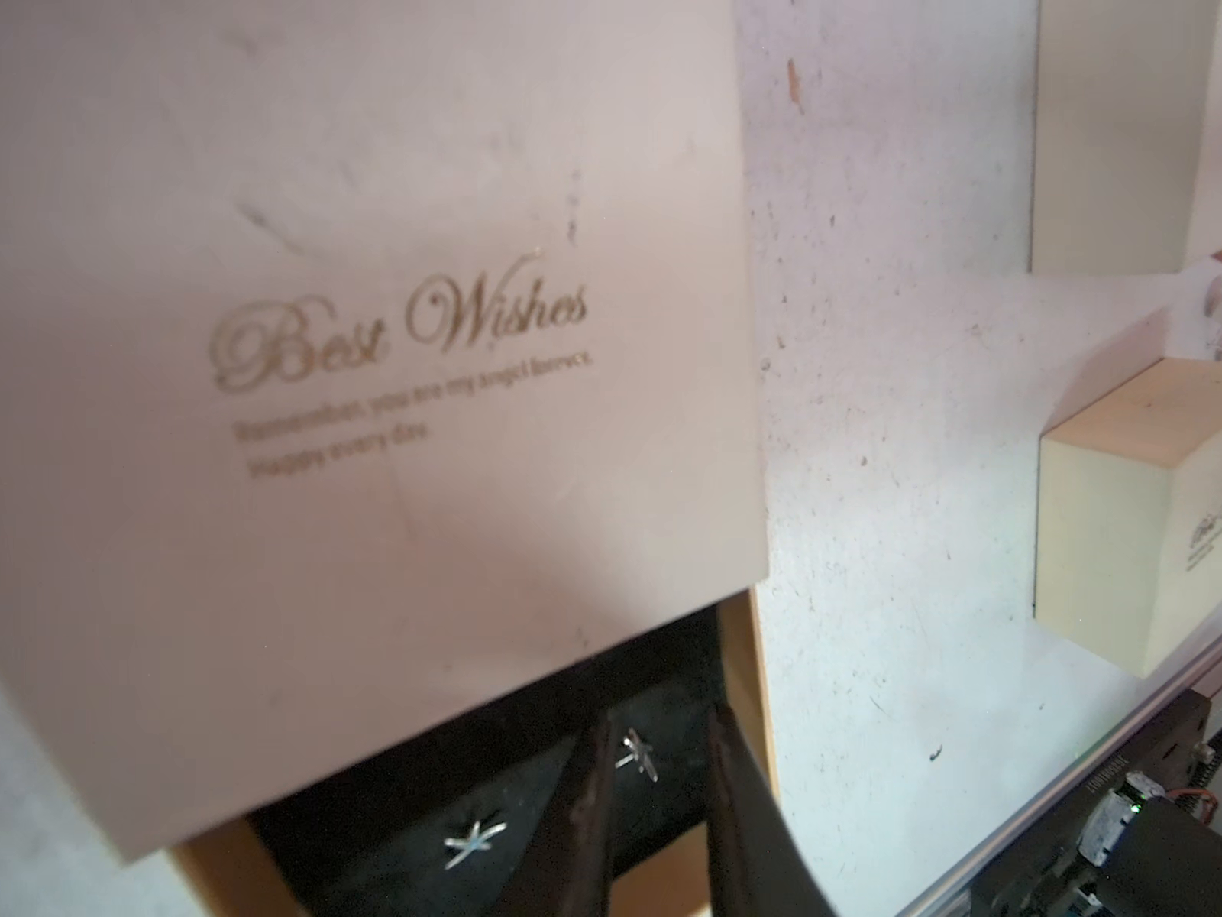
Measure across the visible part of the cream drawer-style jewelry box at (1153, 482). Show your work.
Physical size ≈ 10.7 cm
Endpoints: (1114, 662), (1180, 359)
Size in pixels = √((1180 − 1114)² + (662 − 359)²) = 310 px
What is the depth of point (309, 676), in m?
0.06
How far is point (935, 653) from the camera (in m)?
0.18
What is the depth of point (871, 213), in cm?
12.4
